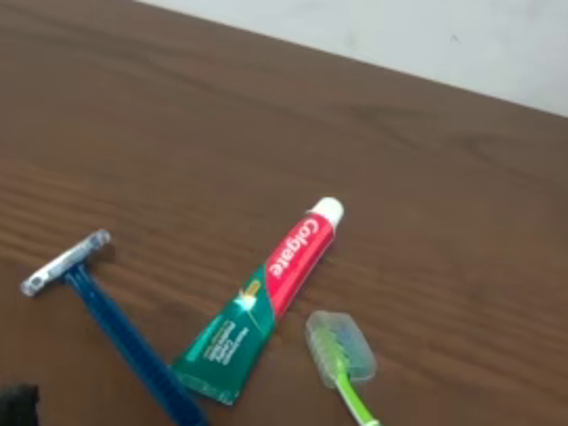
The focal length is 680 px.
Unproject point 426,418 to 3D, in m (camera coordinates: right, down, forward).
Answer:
(0.064, 0.092, 0.305)

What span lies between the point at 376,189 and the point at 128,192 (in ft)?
0.512

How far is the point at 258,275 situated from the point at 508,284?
15.4 centimetres

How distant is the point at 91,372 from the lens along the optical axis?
0.982 ft

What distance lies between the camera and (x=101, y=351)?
0.309 metres

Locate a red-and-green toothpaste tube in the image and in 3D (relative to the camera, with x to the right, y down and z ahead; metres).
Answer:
(263, 305), at (-0.009, 0.043, 0.324)

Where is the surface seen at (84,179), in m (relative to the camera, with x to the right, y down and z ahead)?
(-0.114, -0.020, 0.406)

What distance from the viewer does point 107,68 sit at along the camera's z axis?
1.699 feet

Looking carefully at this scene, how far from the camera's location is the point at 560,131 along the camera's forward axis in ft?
1.859

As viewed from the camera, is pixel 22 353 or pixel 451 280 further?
pixel 451 280

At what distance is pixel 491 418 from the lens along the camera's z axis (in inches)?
12.21

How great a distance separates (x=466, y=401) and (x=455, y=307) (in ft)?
0.208

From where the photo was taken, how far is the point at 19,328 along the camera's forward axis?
0.313 metres

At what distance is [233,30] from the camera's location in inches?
24.08

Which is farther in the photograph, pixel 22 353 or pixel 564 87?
pixel 564 87

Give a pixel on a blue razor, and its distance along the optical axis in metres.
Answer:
(118,334), 0.310 metres

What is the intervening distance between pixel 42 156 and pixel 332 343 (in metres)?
0.213

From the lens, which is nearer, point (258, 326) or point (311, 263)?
point (258, 326)

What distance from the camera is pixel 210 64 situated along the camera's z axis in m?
0.551
